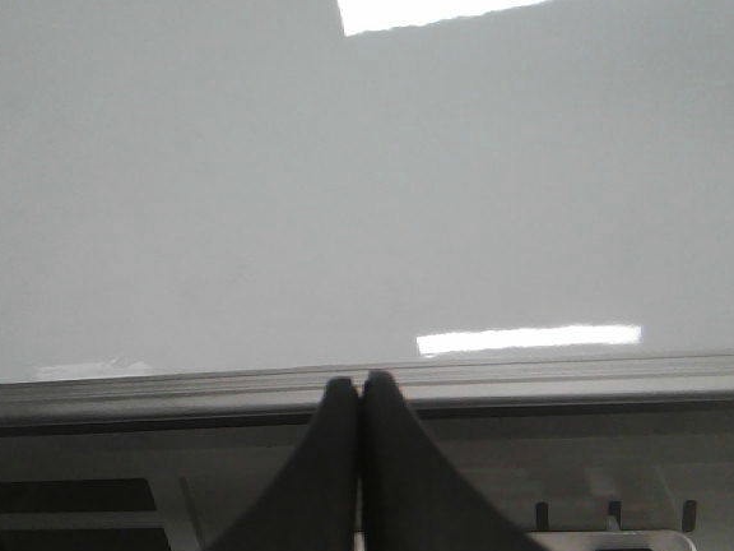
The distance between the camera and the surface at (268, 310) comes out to 12.2 in.
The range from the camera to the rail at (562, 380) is 11.2 in.
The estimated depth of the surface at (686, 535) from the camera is 14.5 in.
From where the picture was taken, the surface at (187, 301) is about 12.5 in away.
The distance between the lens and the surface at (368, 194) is 12.0 in.
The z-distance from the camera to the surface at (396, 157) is 11.9 in.
